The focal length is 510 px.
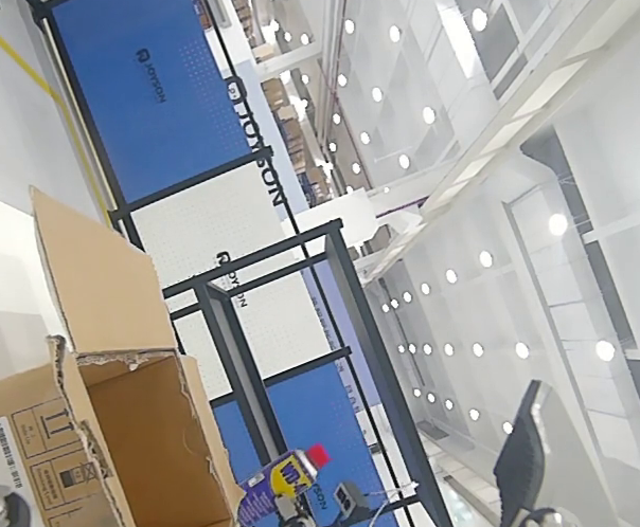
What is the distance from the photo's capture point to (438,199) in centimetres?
598.2

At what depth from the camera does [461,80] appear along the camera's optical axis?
214.17 inches

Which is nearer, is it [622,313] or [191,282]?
[191,282]

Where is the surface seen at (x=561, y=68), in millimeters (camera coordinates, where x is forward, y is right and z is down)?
(4649, 1992, -1598)

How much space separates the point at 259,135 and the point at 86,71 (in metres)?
1.29

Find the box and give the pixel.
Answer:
[130,486]

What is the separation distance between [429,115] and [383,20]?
1.08 m

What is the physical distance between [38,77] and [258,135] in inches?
54.29

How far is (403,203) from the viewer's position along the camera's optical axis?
600.4 centimetres

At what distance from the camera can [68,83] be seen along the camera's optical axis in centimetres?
361.6

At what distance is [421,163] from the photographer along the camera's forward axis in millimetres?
6246

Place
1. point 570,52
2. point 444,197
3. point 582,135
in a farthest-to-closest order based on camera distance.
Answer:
point 444,197, point 582,135, point 570,52

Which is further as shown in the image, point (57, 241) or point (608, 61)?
point (608, 61)

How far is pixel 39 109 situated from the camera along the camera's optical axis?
2957mm

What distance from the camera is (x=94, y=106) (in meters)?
3.58

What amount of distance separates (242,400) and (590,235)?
492.3 centimetres

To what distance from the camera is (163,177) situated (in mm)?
3514

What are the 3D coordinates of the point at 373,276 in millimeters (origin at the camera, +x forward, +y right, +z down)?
(6547, 668, 175)
